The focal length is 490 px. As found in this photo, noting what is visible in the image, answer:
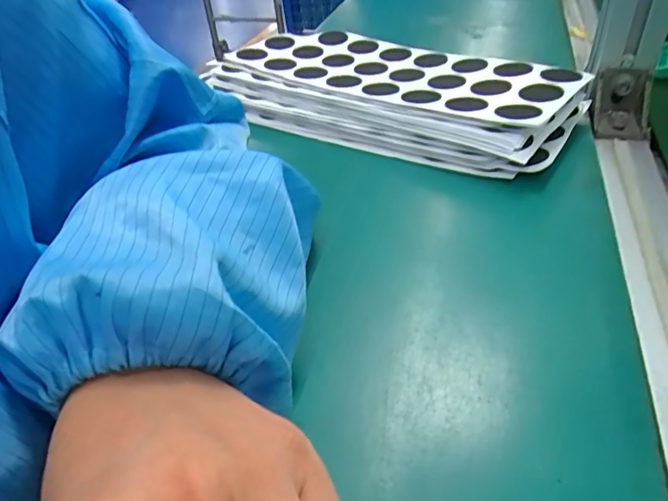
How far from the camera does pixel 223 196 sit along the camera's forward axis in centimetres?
20.9

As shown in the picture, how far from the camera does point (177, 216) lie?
18.0 cm

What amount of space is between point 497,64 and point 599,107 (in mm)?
87

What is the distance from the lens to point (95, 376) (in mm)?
153

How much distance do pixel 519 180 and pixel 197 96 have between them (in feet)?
0.687

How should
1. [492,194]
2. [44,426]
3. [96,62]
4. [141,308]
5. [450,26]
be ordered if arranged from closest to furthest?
[141,308] < [44,426] < [96,62] < [492,194] < [450,26]

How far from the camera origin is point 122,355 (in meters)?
0.152

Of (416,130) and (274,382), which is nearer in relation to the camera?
(274,382)

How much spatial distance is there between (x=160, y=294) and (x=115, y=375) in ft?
0.100

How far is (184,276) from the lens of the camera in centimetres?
15.5

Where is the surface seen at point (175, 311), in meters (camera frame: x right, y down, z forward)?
(-0.049, 0.019, 0.150)

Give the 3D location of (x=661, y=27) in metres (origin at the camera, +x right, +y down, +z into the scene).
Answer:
(0.252, -0.171, 0.373)

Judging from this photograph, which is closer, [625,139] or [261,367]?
[261,367]

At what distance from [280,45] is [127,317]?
15.12 inches

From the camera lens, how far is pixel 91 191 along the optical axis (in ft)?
0.669

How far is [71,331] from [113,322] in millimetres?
14

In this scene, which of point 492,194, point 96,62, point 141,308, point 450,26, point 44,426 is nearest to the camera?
point 141,308

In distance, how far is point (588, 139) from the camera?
363 mm

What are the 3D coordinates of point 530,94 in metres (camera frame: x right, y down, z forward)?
(0.139, -0.110, 0.343)

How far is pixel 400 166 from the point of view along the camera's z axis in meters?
0.360

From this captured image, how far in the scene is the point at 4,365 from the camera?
0.162 m

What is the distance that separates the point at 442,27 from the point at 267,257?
565 mm

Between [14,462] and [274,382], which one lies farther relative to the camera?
[274,382]
